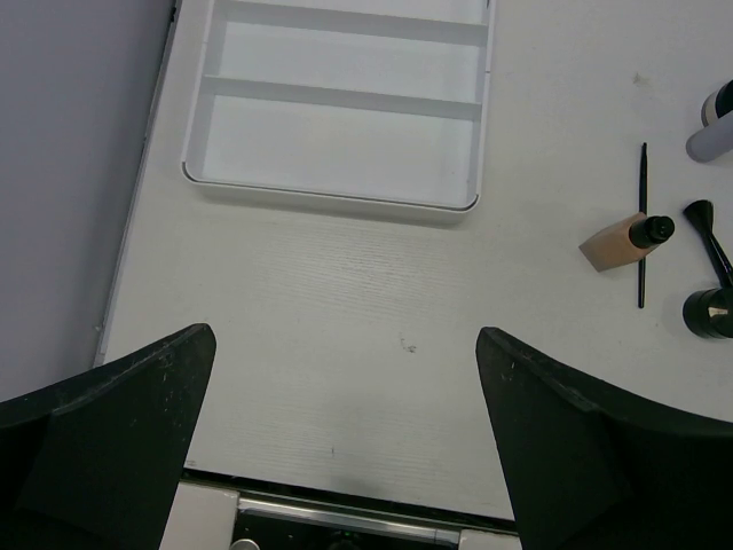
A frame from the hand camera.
From where the camera stands, is the surface at [404, 501] or the surface at [609, 531] closer?
the surface at [609, 531]
What's the camera depth reading for the surface at [199, 226] (cm)?
43.2 centimetres
i need the depth for the surface at [446, 73]
Use cm.
44.1 centimetres
Based on this photo, what's the distance between the surface at [199, 226] and the surface at [347, 254] (cm)?
14.6 centimetres
how far apart the surface at [18, 364] and the surface at [609, 531]
Use cm.
43.6 centimetres
how far away is the surface at [375, 224] from the camera in this shot
Use cm.
42.9 centimetres
How far away does the surface at [18, 364] sit from the point where this was shot (cm)?
36.4 centimetres
What's the z-distance of the surface at [347, 254] from the camera (cm)?
42.7 centimetres
